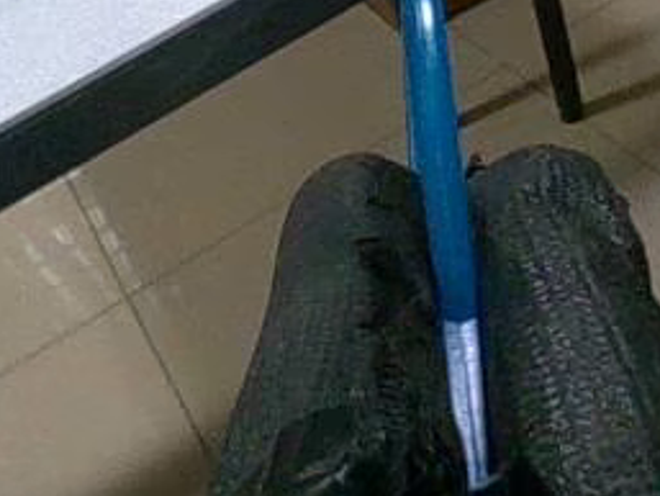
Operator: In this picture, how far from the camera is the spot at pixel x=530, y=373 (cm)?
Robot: 6.5
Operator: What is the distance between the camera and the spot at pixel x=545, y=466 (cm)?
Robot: 6.0
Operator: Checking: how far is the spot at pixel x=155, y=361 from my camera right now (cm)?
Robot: 118.4
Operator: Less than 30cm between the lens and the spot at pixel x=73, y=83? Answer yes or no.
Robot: Yes
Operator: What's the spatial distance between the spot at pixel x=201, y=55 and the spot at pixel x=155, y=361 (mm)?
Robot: 1008
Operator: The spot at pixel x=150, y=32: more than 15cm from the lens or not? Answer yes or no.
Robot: Yes
